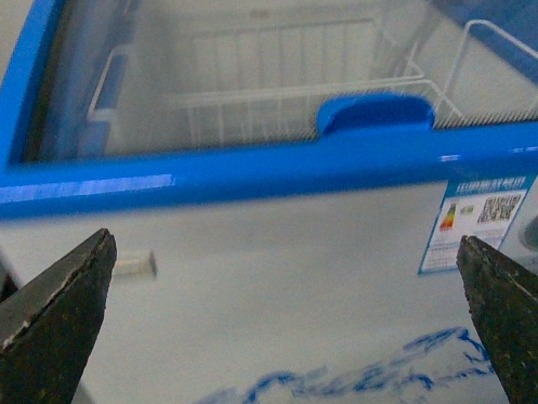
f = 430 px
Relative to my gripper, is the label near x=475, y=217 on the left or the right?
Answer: right
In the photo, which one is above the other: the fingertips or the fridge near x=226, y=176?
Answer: The fridge near x=226, y=176
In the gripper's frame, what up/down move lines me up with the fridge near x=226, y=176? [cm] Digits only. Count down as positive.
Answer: 7.4
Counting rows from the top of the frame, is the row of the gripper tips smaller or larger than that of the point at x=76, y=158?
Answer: Larger
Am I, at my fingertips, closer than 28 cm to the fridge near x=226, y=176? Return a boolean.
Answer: True
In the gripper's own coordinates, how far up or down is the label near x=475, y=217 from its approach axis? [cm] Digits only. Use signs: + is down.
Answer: 12.6
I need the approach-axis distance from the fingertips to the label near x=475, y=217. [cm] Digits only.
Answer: 17.4
